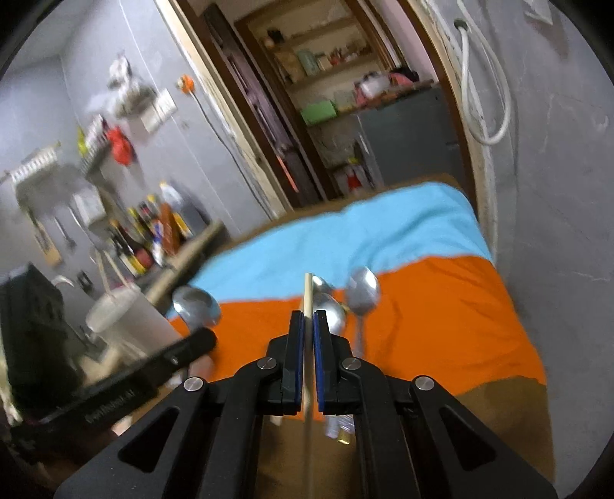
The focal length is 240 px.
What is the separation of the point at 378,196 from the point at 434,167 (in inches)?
31.96

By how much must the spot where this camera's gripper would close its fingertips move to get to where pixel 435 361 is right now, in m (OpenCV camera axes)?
(0.100, 0.044, 0.019)

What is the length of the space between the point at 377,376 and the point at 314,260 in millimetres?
256

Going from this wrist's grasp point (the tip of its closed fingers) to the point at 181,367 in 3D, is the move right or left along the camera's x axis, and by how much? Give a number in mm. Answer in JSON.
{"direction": "left", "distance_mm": 83}

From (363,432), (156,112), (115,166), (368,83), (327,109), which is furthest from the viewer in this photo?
(327,109)

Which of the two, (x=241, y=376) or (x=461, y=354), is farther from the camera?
(x=461, y=354)

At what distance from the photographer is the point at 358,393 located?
68 mm

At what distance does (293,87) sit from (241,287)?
1.879 metres

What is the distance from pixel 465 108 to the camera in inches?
14.88

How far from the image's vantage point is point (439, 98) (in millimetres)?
739

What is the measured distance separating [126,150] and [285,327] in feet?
3.117

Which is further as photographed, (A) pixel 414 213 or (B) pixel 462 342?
(A) pixel 414 213

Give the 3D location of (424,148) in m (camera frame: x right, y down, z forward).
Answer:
(0.535, -0.483, 0.880)

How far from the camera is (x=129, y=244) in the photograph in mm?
755

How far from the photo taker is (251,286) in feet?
1.122

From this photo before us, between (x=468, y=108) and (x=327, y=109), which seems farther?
(x=327, y=109)

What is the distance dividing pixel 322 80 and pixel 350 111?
35.7cm

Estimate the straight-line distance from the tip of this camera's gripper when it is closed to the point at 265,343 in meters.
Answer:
0.138

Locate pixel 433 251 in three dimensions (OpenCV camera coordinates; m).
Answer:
(0.147, -0.006, 0.240)

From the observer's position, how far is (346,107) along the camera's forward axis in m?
1.564

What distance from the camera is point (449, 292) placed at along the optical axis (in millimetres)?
191

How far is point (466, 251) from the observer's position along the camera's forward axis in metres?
0.222

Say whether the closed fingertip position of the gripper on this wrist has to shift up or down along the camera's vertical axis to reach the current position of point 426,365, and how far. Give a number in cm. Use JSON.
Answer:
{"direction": "down", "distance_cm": 4.7}

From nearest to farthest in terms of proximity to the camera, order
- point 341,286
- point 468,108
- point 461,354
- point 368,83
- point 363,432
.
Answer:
1. point 363,432
2. point 461,354
3. point 341,286
4. point 468,108
5. point 368,83

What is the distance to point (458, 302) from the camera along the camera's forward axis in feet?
0.580

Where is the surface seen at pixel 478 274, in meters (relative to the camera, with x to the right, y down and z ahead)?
(0.175, 0.018, 0.190)

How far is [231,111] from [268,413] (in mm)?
786
